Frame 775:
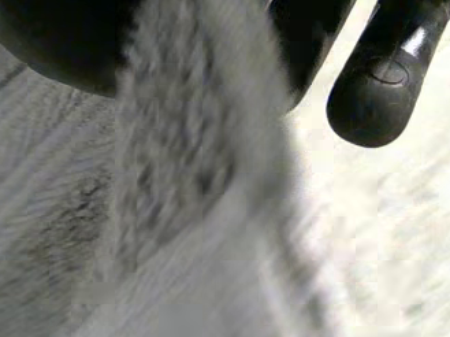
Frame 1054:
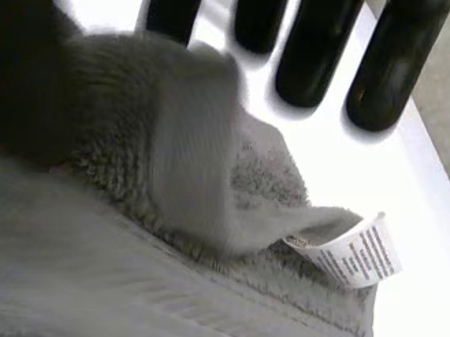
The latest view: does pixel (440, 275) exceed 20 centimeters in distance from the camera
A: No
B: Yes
B: Yes
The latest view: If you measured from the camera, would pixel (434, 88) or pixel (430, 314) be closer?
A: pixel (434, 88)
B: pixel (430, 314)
B: pixel (430, 314)
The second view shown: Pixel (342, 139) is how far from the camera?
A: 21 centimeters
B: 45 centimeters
B: 45 centimeters
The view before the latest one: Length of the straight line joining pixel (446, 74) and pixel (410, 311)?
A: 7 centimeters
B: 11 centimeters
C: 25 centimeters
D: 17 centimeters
C: 25 centimeters
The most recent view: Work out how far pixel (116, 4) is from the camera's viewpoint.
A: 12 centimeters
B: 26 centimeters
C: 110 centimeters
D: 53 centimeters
B: 26 centimeters
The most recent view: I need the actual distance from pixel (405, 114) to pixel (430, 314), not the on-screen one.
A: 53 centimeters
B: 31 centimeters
B: 31 centimeters
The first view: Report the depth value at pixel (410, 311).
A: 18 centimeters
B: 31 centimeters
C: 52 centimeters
C: 52 centimeters
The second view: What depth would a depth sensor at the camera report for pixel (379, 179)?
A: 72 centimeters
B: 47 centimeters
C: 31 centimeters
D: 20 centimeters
B: 47 centimeters
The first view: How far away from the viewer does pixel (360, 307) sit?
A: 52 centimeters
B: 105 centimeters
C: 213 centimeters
A: 52 centimeters
